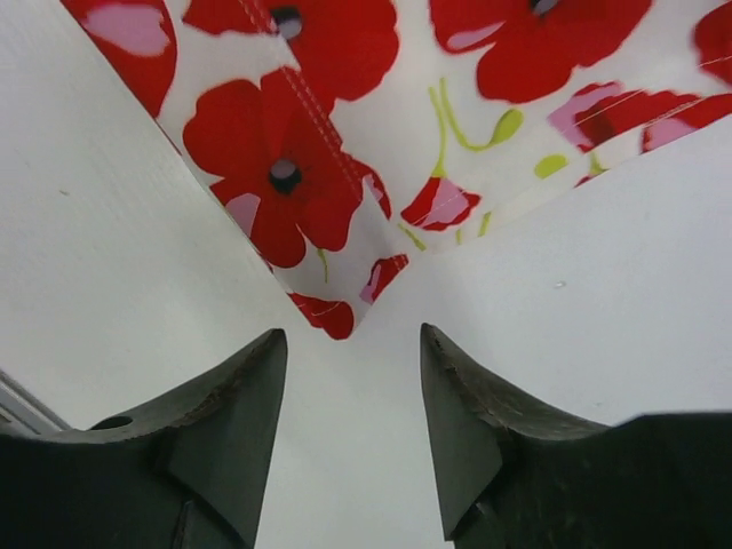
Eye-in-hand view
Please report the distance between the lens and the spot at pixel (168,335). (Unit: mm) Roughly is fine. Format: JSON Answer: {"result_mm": 195}
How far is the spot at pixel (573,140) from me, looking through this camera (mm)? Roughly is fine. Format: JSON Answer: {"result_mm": 164}
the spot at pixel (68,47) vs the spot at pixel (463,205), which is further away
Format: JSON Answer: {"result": "spot at pixel (463,205)"}
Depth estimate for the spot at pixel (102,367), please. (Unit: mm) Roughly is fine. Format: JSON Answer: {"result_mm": 200}
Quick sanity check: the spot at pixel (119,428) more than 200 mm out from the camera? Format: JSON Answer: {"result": false}
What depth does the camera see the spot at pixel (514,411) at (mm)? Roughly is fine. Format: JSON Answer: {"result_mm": 79}
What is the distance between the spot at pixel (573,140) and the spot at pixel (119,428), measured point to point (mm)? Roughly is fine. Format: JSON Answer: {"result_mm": 165}
